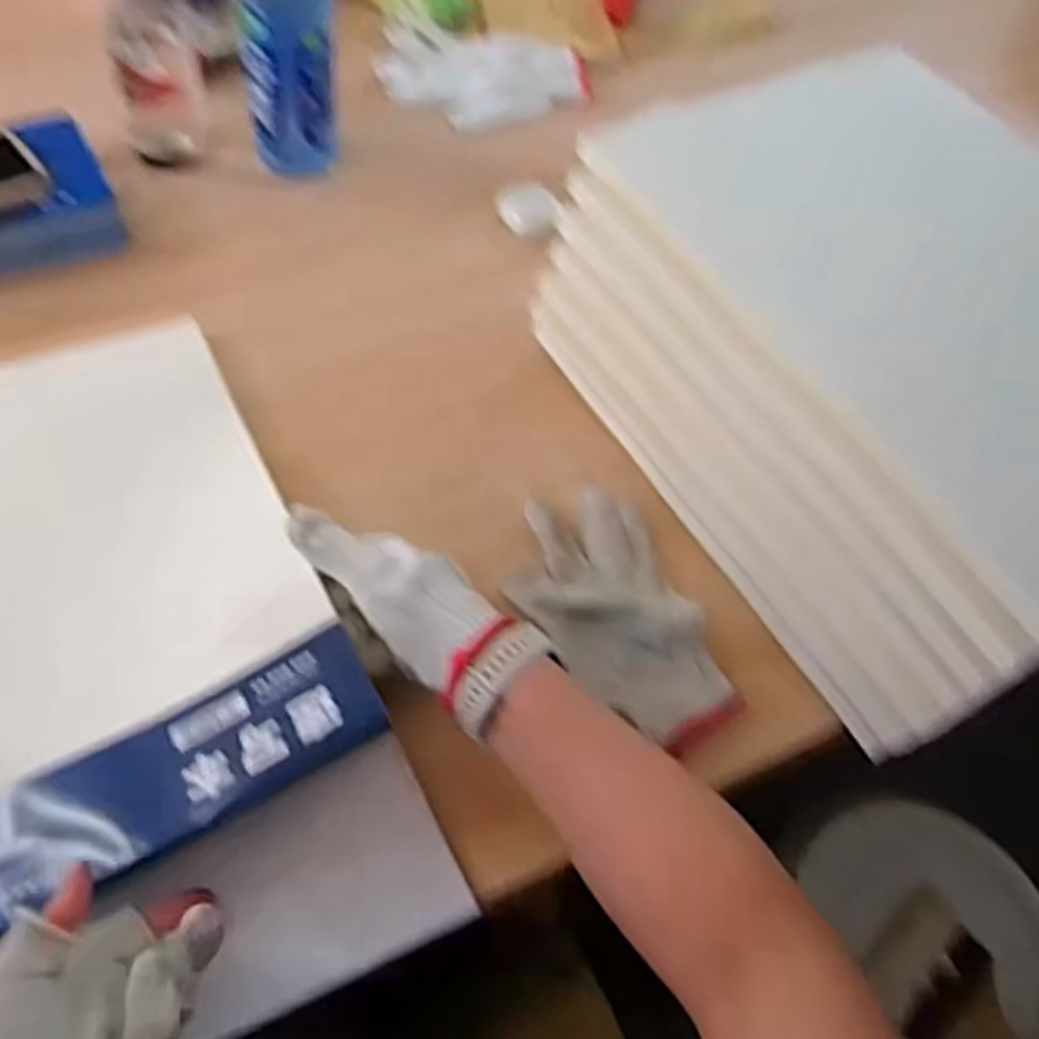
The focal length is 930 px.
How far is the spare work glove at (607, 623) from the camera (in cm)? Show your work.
Edge pixels: (531, 501), (718, 727)
True size ≈ 17.9 cm
Apparent size = √((718 - 531)² + (727 - 501)²) = 293 px
Depth = focal length × true size / apparent size = 930 × 17.9 / 293 = 56.8 cm
